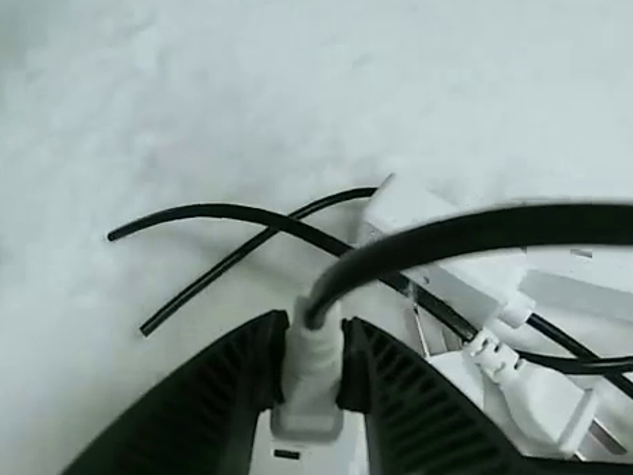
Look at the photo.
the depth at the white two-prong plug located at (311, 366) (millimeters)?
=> 119
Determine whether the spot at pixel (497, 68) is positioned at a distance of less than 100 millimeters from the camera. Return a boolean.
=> False
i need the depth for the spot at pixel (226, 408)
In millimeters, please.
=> 101
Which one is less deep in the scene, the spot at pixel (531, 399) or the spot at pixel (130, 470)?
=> spot at pixel (130, 470)
